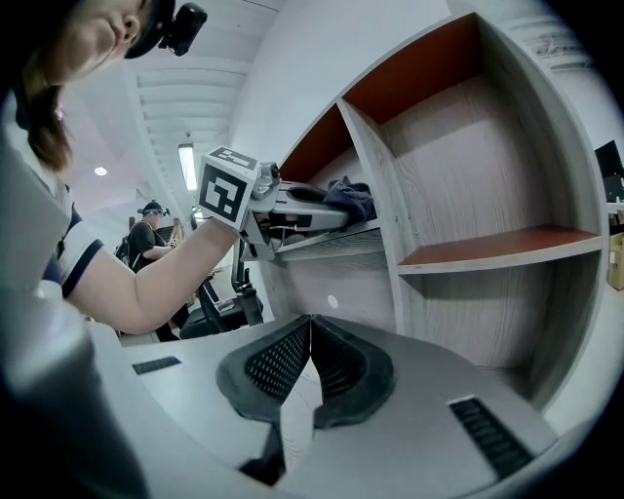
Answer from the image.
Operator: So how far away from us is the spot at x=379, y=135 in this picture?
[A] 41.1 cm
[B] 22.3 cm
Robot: B
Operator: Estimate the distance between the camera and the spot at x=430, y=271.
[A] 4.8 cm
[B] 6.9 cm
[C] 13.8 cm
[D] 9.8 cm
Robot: C
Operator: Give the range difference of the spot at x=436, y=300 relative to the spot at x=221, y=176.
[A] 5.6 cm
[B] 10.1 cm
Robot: B
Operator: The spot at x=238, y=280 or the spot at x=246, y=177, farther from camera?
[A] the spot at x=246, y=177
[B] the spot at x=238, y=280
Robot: B
